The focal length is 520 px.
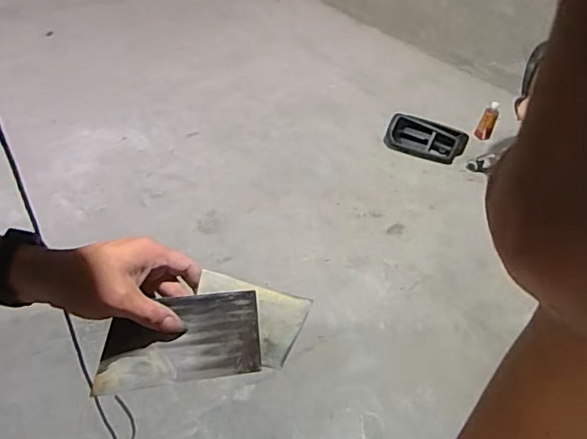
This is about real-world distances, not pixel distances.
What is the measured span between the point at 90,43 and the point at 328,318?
1834 mm

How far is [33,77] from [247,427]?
69.86 inches

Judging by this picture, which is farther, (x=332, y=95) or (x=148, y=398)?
(x=332, y=95)

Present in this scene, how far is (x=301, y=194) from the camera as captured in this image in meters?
2.040

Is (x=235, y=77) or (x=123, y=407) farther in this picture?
(x=235, y=77)

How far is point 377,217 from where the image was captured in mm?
1993

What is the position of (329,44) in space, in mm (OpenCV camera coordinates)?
(190, -932, 2801)

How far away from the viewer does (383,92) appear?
100.42 inches

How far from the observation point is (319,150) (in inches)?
87.44

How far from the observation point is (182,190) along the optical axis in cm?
201.9

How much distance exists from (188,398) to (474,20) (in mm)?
2224

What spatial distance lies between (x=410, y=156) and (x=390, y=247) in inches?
21.02

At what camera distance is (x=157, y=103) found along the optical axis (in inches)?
91.03

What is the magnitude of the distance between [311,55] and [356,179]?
93.9 cm

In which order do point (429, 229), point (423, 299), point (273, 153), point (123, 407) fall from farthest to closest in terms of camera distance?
point (273, 153), point (429, 229), point (423, 299), point (123, 407)

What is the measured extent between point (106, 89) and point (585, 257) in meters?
2.470

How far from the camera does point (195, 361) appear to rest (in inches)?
18.11

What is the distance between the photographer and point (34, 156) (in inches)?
79.14

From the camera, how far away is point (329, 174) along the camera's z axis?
2.131m

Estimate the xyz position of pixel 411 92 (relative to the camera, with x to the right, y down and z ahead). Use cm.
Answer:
(57.1, -61.4, 253.4)

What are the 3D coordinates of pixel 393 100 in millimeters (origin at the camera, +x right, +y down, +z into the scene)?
(479, -569, 2509)

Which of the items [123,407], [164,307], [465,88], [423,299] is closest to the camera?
[164,307]

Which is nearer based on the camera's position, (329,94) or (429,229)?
(429,229)
